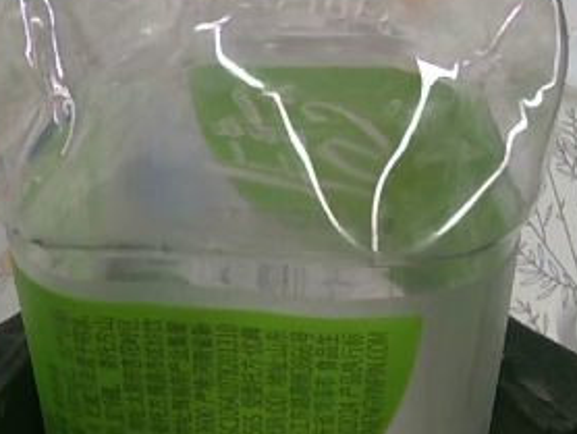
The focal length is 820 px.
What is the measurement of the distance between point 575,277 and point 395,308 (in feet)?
1.004

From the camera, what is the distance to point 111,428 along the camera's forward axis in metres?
0.081

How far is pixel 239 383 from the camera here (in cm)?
7.6

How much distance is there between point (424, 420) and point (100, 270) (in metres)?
0.034

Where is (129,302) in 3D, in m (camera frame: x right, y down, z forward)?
(-0.014, 0.008, 0.074)

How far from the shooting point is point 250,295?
71 mm

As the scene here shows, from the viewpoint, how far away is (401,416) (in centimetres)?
7.8

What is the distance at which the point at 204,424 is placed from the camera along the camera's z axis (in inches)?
3.09

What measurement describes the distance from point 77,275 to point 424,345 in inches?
1.27

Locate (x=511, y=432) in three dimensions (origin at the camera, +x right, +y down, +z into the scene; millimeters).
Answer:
(21, 21, 80)

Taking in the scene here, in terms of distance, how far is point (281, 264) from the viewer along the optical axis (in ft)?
0.230

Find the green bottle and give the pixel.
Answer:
[272, 86]

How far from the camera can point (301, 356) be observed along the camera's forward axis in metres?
0.074

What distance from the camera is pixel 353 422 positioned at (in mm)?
77
